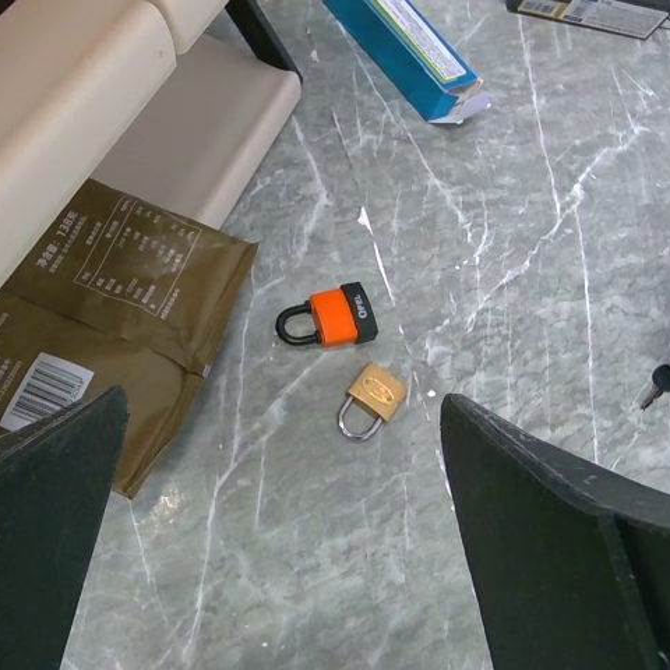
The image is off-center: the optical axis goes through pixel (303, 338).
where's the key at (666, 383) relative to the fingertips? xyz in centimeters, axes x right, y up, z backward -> 31.8, -2.1, -31.6
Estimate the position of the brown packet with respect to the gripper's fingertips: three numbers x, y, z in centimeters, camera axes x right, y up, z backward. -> -11.3, 4.3, -20.4
